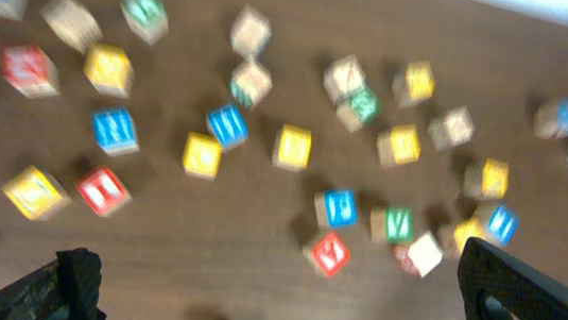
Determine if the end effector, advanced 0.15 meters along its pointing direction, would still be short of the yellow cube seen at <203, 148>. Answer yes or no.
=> Yes
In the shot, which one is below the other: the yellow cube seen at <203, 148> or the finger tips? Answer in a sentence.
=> In the shot, the finger tips are below the yellow cube seen at <203, 148>.
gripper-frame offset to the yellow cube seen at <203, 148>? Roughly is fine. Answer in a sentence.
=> You'd move 0.06 meters to the left, 0.08 meters down and 0.22 meters forward.
